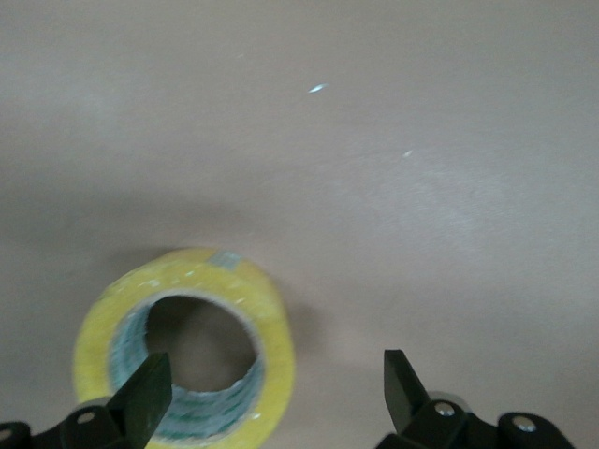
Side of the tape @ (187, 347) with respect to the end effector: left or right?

Left.

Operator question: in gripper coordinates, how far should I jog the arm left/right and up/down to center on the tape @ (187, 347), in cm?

5.8 cm to the left; 2.1 cm down.

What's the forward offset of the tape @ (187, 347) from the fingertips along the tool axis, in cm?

5.4 cm.

